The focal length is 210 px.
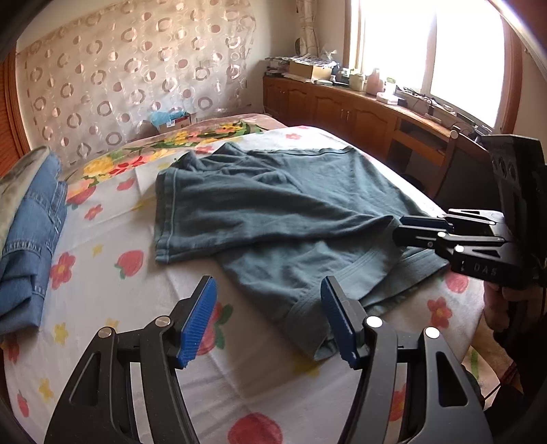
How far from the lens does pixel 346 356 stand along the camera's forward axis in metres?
0.067

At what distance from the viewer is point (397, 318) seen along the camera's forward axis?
143mm

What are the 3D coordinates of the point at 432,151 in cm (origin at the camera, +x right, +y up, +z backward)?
(89.7, 43.2, -83.9)

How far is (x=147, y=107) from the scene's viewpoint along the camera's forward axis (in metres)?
1.436

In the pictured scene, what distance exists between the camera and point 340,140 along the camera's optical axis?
38.2cm

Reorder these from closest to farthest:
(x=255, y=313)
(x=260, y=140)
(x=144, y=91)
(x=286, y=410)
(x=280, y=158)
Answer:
1. (x=286, y=410)
2. (x=255, y=313)
3. (x=280, y=158)
4. (x=260, y=140)
5. (x=144, y=91)

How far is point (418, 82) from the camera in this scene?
0.981 metres

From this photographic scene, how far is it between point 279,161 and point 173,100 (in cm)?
187.7

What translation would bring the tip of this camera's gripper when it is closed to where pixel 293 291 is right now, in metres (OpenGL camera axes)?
(0.018, -0.009, -0.015)

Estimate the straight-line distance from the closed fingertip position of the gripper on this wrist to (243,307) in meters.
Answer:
0.039

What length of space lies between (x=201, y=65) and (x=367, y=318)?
214.4 cm

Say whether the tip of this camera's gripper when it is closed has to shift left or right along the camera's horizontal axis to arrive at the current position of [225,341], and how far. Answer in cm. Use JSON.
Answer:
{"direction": "left", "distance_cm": 3.1}

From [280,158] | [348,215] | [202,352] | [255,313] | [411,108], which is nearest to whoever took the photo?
[202,352]

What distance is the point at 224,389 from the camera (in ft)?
0.359

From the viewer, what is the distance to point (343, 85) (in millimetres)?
1360

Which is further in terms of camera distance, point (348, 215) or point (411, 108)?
point (411, 108)

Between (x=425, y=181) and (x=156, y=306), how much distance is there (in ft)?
5.601

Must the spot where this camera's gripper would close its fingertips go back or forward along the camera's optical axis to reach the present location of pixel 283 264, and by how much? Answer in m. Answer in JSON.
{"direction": "forward", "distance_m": 0.040}

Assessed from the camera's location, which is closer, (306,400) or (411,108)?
(306,400)

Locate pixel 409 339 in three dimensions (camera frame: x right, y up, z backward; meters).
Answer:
(0.056, -0.044, -0.062)

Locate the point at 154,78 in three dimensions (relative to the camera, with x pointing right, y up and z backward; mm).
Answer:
(-1000, 1331, -1296)

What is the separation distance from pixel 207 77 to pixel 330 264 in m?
2.075

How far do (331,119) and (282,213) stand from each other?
4.953 ft

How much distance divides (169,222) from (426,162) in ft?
5.310

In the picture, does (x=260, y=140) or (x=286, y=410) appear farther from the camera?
(x=260, y=140)

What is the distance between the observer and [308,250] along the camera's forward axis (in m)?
0.182

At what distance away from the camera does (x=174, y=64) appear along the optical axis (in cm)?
129.9
